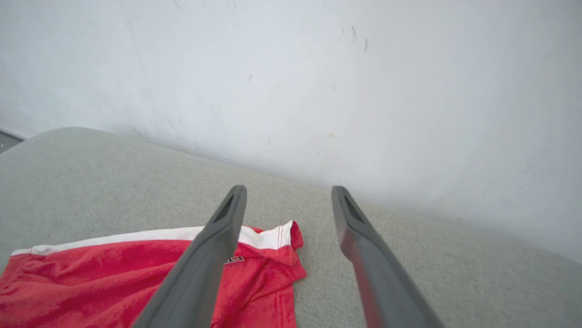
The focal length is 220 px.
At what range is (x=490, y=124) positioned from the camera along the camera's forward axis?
0.959 feet

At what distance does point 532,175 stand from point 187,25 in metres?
0.579

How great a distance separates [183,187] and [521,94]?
1.580ft

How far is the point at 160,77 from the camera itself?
456 millimetres

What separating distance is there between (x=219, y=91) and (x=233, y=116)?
53 mm

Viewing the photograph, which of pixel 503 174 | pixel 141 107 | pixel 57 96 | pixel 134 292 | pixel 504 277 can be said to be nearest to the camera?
pixel 134 292

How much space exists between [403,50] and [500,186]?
269mm

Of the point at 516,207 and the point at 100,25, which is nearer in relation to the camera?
the point at 516,207

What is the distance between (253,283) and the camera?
24.1cm

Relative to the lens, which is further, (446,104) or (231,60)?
(231,60)

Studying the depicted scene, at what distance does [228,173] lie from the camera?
0.400 metres

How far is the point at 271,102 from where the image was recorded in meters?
0.397

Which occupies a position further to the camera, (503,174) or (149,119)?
(149,119)

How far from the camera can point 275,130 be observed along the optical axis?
43.4cm

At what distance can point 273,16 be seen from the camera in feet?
1.004

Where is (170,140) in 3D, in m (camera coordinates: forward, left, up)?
(0.586, 0.312, 0.058)

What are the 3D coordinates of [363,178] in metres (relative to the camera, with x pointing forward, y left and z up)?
(0.433, -0.144, -0.030)

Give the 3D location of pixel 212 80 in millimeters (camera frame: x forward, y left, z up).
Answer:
(414, 143, 153)

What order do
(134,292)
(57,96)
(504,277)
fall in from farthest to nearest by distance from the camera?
(57,96)
(504,277)
(134,292)

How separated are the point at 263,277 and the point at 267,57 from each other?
30.6 centimetres

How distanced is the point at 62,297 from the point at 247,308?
17.8 cm

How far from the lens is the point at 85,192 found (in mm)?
353

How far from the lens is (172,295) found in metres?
0.062
